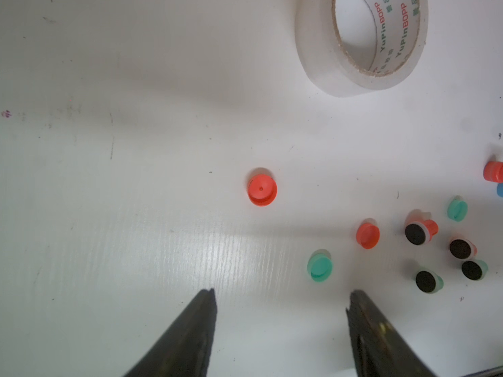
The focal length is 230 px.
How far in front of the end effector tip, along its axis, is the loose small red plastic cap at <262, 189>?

11.2 cm

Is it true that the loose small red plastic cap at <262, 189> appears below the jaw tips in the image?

no

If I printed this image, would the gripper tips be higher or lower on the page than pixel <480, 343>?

higher

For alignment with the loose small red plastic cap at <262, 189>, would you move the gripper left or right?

left

